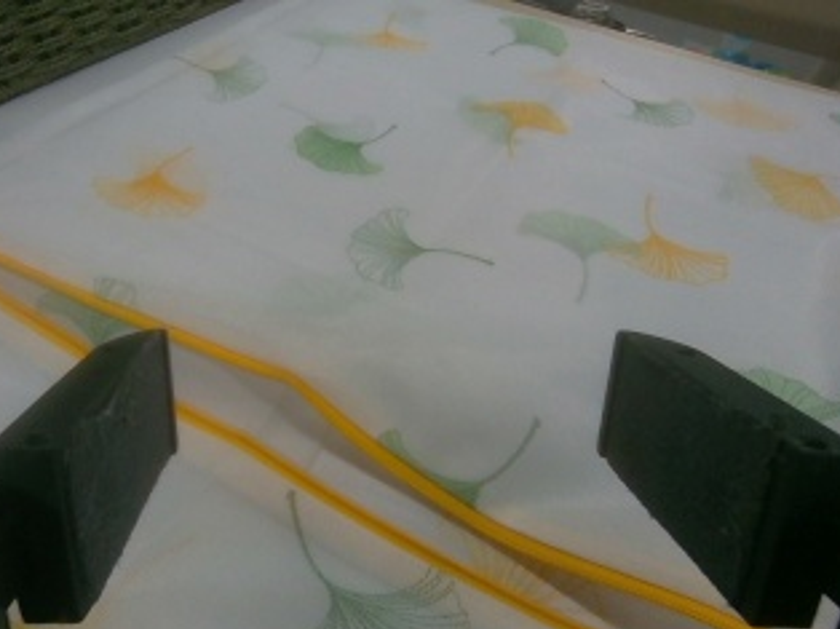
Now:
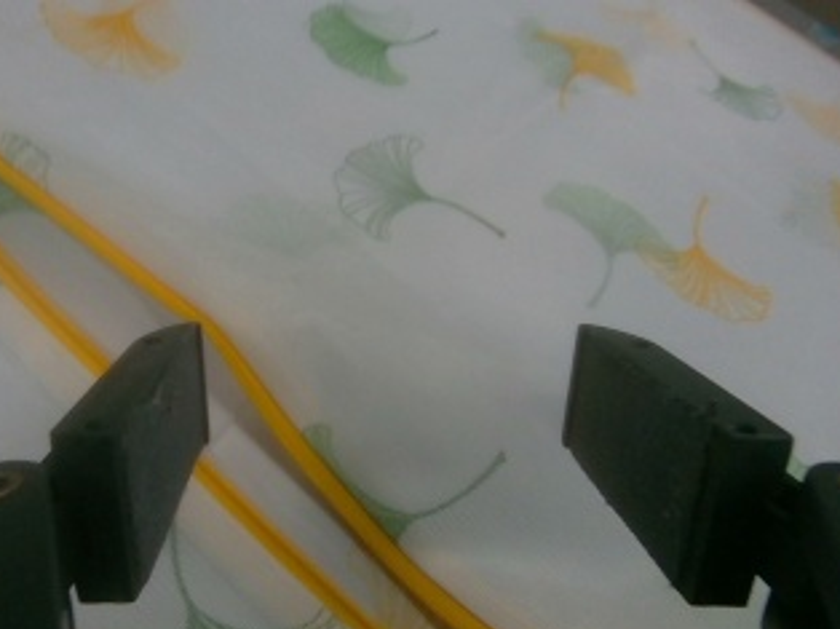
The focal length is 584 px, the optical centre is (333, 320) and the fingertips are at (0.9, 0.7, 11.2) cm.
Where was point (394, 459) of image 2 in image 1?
[453, 443]
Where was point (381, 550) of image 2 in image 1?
[462, 515]
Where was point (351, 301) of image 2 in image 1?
[387, 337]
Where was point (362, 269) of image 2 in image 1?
[388, 313]
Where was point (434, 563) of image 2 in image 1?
[507, 516]
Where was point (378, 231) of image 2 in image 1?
[393, 283]
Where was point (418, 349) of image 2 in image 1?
[450, 360]
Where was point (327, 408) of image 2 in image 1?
[392, 417]
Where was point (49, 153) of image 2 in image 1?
[133, 285]
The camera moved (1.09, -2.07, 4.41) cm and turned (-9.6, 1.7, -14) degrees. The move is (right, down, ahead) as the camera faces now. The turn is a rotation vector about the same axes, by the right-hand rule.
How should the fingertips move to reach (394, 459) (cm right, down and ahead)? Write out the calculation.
Same point in image 1: (453, 443)
Lens distortion: small
With the camera's turn undone = (453, 443) rotated by (9.6, -1.7, 14) degrees = (412, 366)
Parallax in y = 366 − 459 = -93 px
Pixels from centre = 366 − 320 = 46 px
Depth = (focal length × move down − pixels from centre × move ahead) ÷ parallax = (584 × (-2.07) − 46 × 4.41) ÷ (-93) = (-1208.88 − 202.86) ÷ (-93) = -1411.74 ÷ (-93) = 15.2 cm
Right of the camera = (x − centre x) × depth ÷ focal length = (394 − 333) × 15.2 ÷ 584 = 1.6 cm
Down from the camera = (y − centre y) × depth ÷ focal length = (459 − 320) × 15.2 ÷ 584 = 3.6 cm
Offset = (right, down, depth) − fingertips = (1.6, 3.6, 15.2) − (0.9, 0.7, 11.2) = (0.7, 2.9, 4.0) cm
Between the fingers? no
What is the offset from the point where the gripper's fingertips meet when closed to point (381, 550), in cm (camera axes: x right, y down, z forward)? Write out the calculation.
Same point in image 1: (462, 515)
Lens distortion: small
With the camera's turn undone = (462, 515) rotated by (9.6, -1.7, 14) degrees = (402, 433)
Parallax in y = 433 − 550 = -117 px
Pixels from centre = 433 − 320 = 113 px
Depth = (focal length × move down − pixels from centre × move ahead) ÷ parallax = (584 × (-2.07) − 113 × 4.41) ÷ (-117) = (-1208.88 − 498.33) ÷ (-117) = -1707.21 ÷ (-117) = 14.6 cm
Right of the camera = (x − centre x) × depth ÷ focal length = (381 − 333) × 14.6 ÷ 584 = 1.2 cm
Down from the camera = (y − centre y) × depth ÷ focal length = (550 − 320) × 14.6 ÷ 584 = 5.8 cm
Offset = (right, down, depth) − fingertips = (1.2, 5.8, 14.6) − (0.9, 0.7, 11.2) = (0.3, 5.1, 3.4) cm
Between the fingers? no
